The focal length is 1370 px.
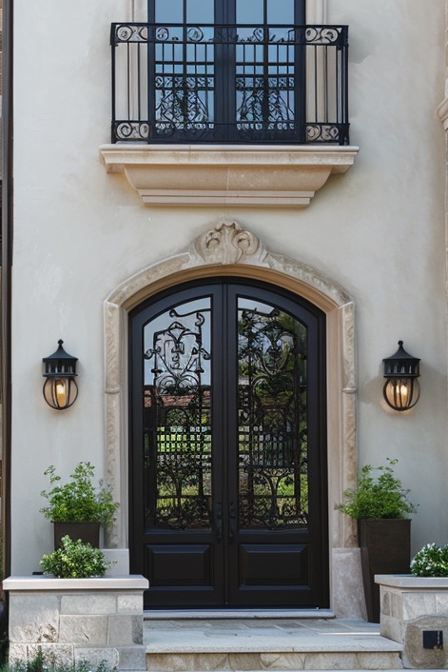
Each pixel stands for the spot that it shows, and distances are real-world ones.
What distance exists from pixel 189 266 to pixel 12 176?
5.67ft

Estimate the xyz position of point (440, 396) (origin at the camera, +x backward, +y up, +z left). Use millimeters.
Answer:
(-11955, -517, -1866)

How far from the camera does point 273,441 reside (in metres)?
12.2

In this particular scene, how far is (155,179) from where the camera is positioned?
11.7m

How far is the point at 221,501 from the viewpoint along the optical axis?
12019 mm

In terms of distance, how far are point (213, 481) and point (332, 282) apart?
2018 millimetres

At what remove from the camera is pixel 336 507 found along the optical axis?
1182cm

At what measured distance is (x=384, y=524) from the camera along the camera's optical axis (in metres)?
11.4

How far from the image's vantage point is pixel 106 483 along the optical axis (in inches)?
457

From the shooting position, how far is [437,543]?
38.8ft

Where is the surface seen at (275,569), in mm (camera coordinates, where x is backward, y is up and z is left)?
(-12061, -2027, -443)

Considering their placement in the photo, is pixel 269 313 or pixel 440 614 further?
pixel 269 313

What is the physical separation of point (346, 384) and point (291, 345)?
0.69 m

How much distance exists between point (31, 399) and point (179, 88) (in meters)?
2.97

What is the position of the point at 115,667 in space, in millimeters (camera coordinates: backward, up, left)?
(-10072, -2410, 791)

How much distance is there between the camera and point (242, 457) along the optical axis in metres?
12.1

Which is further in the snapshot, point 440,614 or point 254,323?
point 254,323

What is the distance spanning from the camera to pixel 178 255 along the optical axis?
11834 mm

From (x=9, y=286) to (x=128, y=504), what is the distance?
215 cm

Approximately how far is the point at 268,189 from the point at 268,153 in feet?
1.23
